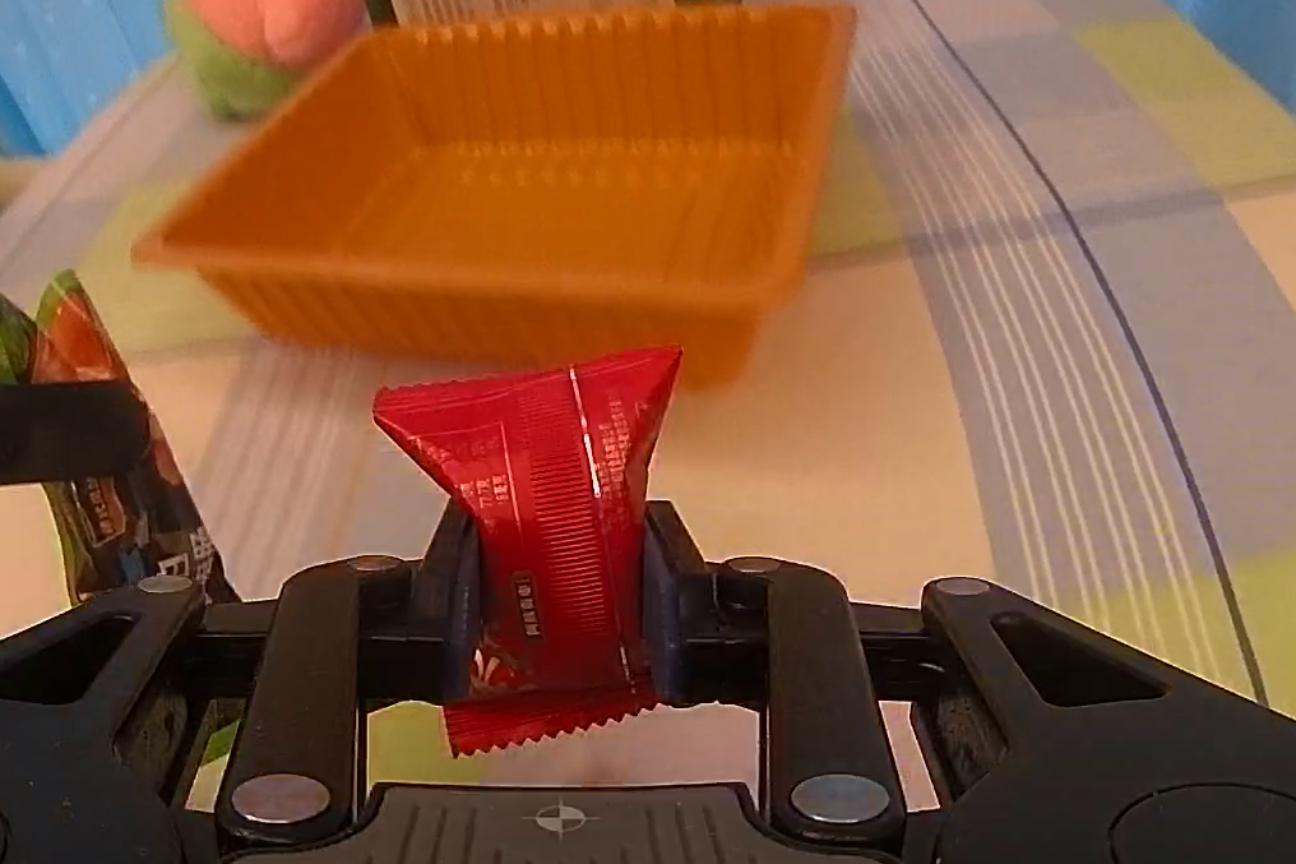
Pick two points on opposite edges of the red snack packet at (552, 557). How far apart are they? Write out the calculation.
Actual size ≈ 5.2 cm
Opposite edges: (525, 374), (578, 728)
Size in the image = √((578 − 525)² + (728 − 374)²) = 358 px
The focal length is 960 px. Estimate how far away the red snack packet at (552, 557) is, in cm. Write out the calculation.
Distance from the camera = focal length × actual size ÷ size in the image = 960 × 5.2 ÷ 358 = 13.9 cm
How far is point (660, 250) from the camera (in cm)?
40.3
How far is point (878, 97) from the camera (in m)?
0.466
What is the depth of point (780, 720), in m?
0.067
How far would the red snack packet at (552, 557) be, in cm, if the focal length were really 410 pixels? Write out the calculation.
Distance from the camera = focal length × actual size ÷ size in the image = 410 × 5.2 ÷ 358 = 6.0 cm
